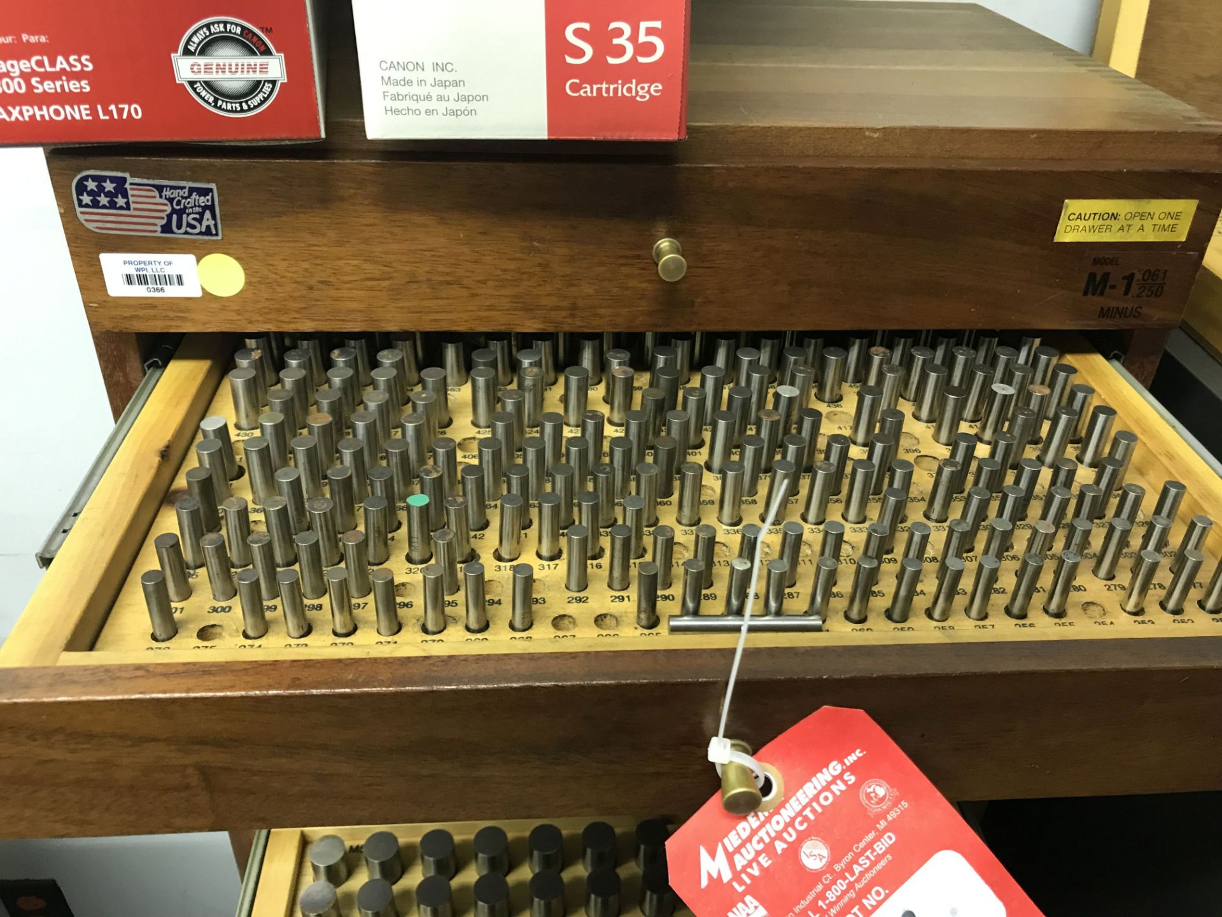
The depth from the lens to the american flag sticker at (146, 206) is 22.4 inches.
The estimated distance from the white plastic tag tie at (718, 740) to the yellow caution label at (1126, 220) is 11.5 inches.
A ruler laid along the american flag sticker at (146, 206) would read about 2.3 inches.
